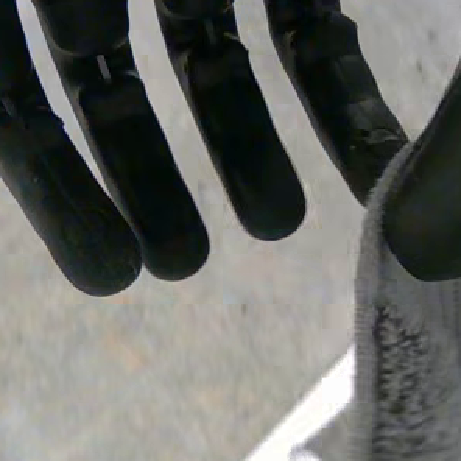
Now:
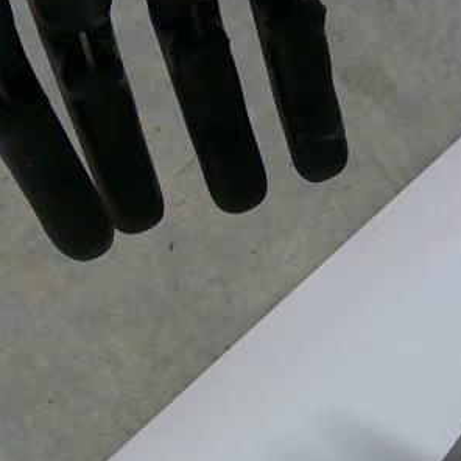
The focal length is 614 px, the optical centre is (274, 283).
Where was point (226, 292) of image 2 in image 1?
[296, 347]
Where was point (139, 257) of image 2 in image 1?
[216, 321]
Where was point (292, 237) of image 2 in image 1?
[351, 293]
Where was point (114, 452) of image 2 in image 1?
out of view
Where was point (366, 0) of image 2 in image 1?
[401, 75]
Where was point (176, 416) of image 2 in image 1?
out of view
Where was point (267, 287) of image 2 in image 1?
[332, 340]
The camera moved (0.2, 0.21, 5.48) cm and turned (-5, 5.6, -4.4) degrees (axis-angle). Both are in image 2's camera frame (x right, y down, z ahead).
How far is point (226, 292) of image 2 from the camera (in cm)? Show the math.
In image 1: (296, 347)
Lens distortion: small
With the camera's turn undone = (296, 347) rotated by (5, -5.6, 4.4) degrees = (233, 292)
Parallax in x = 233 − 226 = 7 px, too small to triangulate
Depth ≈ 52.9 cm
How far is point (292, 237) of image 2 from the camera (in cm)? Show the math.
In image 1: (351, 293)
Lens distortion: small
With the camera's turn undone = (351, 293) rotated by (5, -5.6, 4.4) degrees = (292, 243)
Parallax in y = 243 − 237 = 6 px, too small to triangulate
Depth ≈ 54.8 cm
